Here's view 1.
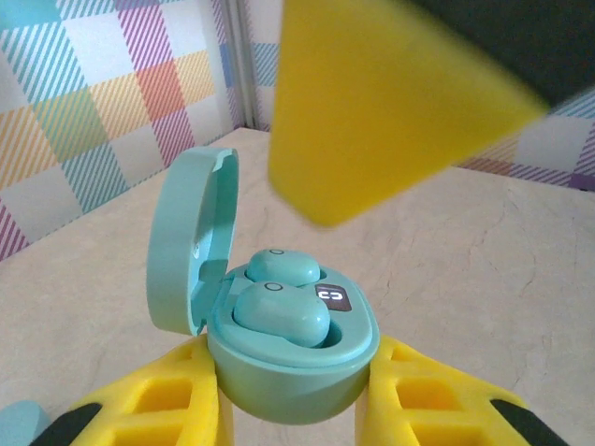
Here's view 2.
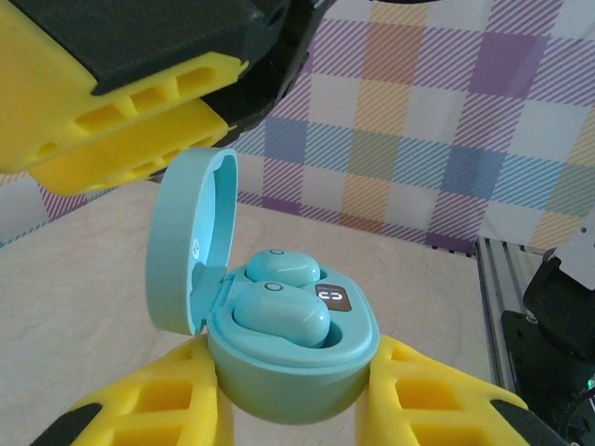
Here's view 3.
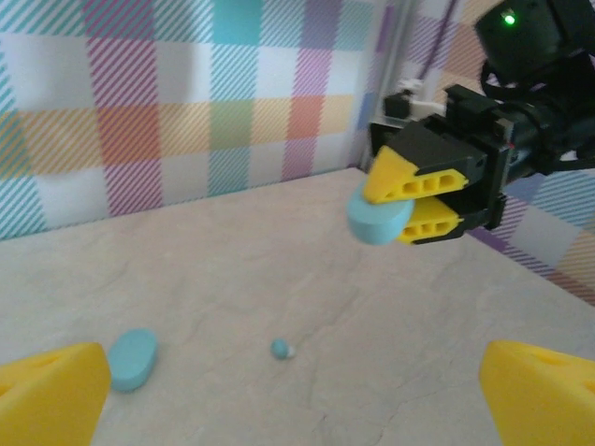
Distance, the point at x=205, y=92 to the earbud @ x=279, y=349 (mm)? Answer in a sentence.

I'd say 420 millimetres.

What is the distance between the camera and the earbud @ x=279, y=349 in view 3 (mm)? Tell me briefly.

Somewhere near 396 millimetres.

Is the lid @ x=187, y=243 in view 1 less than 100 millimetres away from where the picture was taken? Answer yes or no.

yes

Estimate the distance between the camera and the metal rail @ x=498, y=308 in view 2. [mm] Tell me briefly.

About 519 millimetres from the camera.

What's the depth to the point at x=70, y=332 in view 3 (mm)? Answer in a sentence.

That's 384 millimetres.

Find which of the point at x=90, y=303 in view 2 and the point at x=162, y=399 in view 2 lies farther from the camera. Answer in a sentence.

The point at x=90, y=303 in view 2 is farther.

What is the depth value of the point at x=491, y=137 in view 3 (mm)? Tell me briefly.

239 millimetres.

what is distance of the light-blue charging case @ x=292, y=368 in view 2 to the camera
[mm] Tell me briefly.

Somewhere near 67 millimetres.

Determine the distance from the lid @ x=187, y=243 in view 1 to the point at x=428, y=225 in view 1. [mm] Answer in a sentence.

It comes to 460 millimetres.

